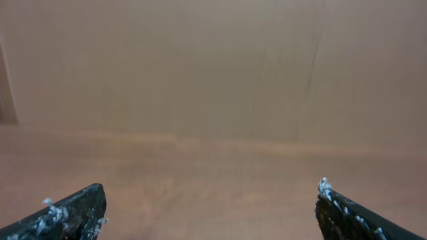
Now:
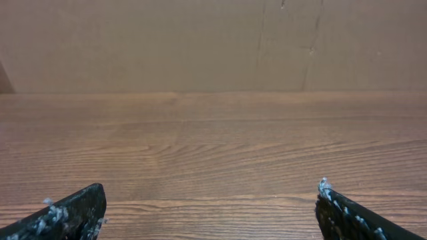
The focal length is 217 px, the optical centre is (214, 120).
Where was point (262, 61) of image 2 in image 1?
[257, 111]
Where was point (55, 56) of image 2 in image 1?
[63, 95]
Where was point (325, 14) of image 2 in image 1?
[314, 74]
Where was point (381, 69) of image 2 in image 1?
[366, 124]
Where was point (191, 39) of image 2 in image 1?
[193, 88]
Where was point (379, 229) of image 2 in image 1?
on the gripper
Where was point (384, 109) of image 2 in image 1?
[371, 162]
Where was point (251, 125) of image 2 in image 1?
[245, 172]
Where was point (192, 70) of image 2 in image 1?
[191, 115]
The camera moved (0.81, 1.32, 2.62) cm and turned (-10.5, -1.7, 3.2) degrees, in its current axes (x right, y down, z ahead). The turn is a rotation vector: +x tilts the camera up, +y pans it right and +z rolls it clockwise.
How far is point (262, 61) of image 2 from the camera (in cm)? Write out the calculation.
In image 1: (257, 111)
Lens distortion: small
Corrected for the turn = (257, 111) rotated by (10.5, 1.7, -3.2) degrees = (263, 68)
Shift in y = 68 - 61 = 7 px, too small to triangulate
Depth ~ 59.4 cm
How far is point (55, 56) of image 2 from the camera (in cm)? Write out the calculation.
In image 1: (63, 95)
Lens distortion: small
Corrected for the turn = (63, 95) rotated by (10.5, 1.7, -3.2) degrees = (65, 63)
Shift in x = 65 - 55 = 10 px
Pixels from centre = 65 - 214 = -149 px
Depth = (focal length * move right - pixels from centre * move ahead) / shift = (217 * 0.81 - (-149) * 2.62) / 10 = (175.77 - (-390.38)) / 10 = 566.15 / 10 = 56.6 cm
